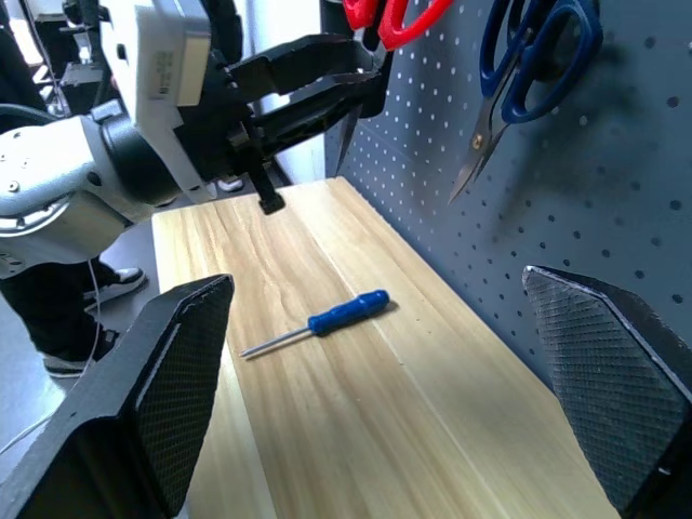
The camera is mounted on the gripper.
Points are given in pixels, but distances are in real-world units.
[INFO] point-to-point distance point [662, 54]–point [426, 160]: 0.267 m
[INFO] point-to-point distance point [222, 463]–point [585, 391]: 0.292 m
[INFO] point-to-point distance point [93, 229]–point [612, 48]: 0.305 m
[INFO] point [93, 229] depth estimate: 0.205 m
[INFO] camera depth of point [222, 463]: 0.307 m
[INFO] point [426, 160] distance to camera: 0.478 m
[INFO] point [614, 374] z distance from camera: 0.071 m
